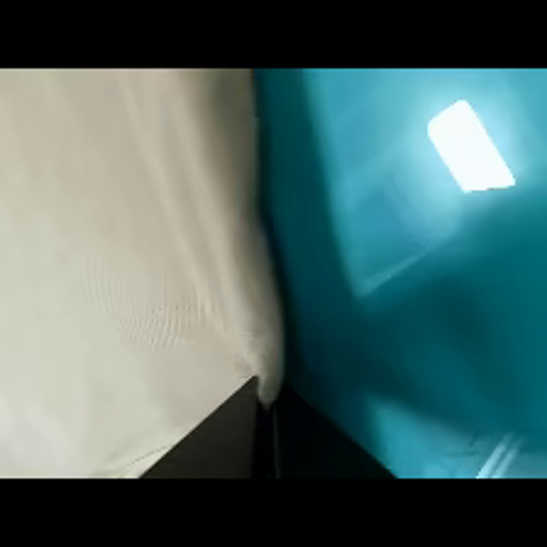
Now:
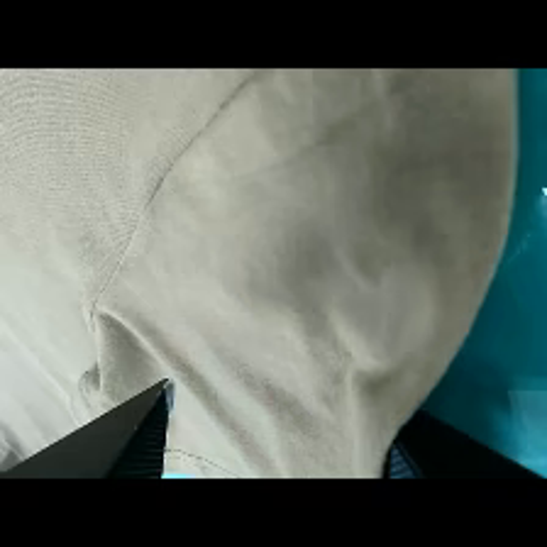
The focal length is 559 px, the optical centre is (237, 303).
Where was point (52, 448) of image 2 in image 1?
on the gripper
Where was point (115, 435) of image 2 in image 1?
on the gripper
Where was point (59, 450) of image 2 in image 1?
on the gripper
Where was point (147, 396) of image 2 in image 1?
on the gripper
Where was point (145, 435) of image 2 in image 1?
on the gripper
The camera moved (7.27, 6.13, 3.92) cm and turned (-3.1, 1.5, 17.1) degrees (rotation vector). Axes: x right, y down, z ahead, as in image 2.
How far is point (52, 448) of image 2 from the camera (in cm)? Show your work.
Same point in image 1: it moves with the camera, so can't triangulate
Estimated depth ≈ 11.7 cm
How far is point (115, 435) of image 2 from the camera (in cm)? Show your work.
Same point in image 1: it moves with the camera, so can't triangulate
Estimated depth ≈ 12.3 cm
